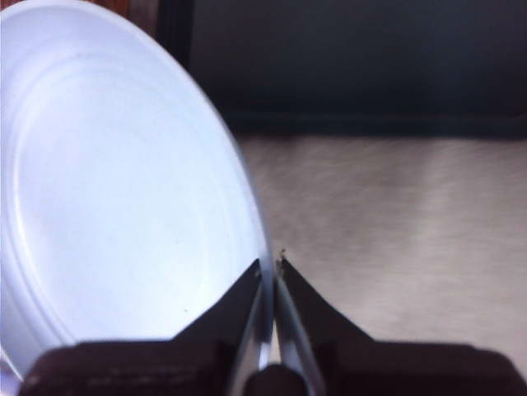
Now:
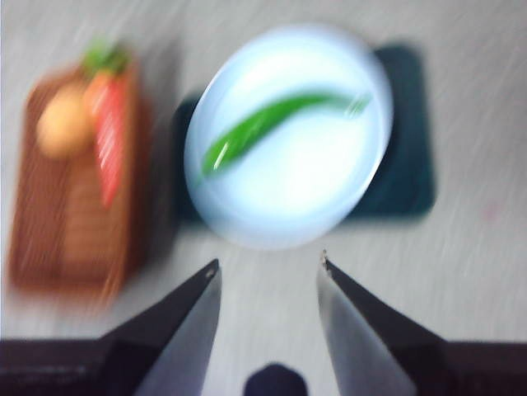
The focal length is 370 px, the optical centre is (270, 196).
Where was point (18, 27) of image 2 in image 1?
out of view
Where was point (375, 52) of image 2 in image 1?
out of view
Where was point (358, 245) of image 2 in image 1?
[425, 168]
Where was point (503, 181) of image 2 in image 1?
out of view
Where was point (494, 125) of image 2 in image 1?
out of view
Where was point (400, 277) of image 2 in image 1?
[485, 222]
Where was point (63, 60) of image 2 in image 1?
out of view
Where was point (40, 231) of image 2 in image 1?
out of view
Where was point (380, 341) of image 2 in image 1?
on the gripper
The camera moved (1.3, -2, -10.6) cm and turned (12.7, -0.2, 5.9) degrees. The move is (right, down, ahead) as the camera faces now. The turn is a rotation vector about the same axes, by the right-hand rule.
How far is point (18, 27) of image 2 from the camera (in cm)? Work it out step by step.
In image 1: out of view, so can't triangulate
Estimated depth: about 64.6 cm
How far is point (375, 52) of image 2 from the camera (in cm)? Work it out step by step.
In image 1: out of view, so can't triangulate
Estimated depth: about 33.0 cm
